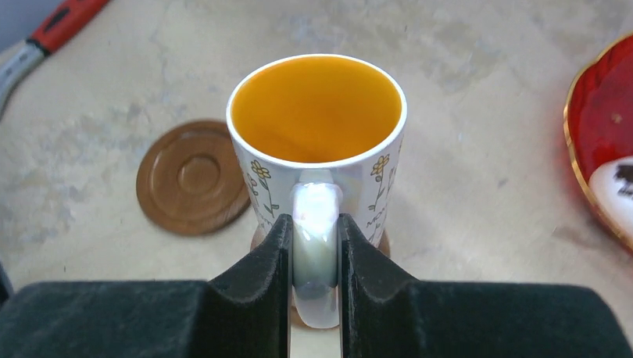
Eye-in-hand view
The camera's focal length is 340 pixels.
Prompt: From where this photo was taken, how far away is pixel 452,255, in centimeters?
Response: about 26 cm

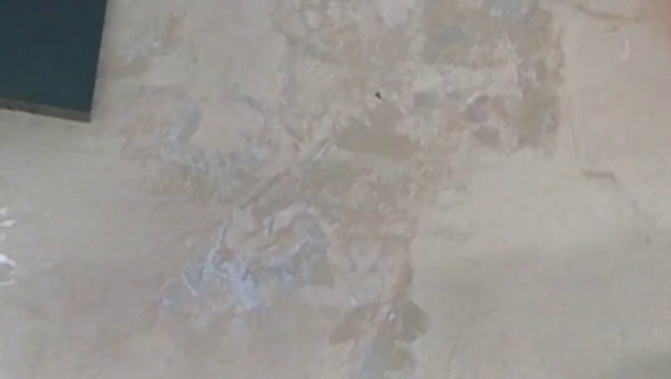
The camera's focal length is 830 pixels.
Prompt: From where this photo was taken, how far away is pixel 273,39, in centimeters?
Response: about 40 cm

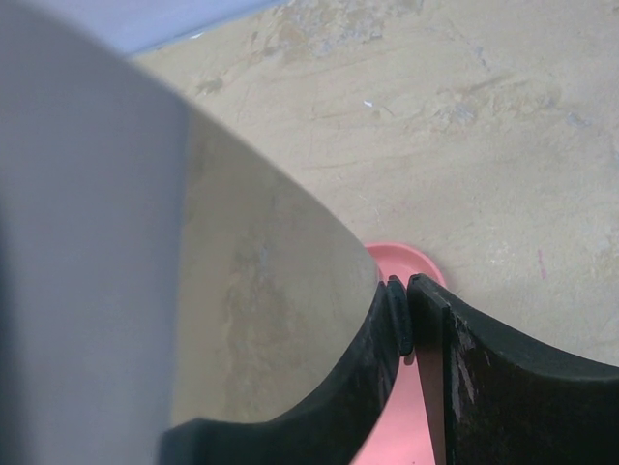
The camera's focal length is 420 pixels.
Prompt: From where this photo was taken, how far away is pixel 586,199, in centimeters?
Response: about 24 cm

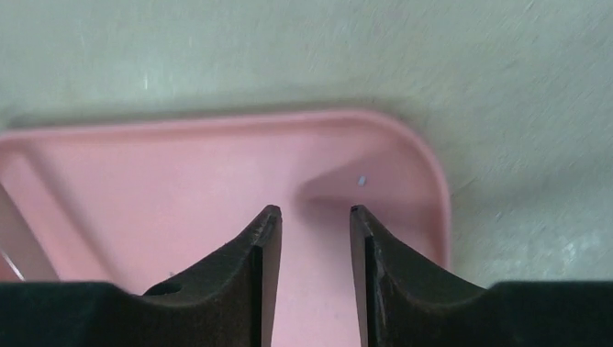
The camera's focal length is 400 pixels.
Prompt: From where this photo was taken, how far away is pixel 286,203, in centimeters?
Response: about 16 cm

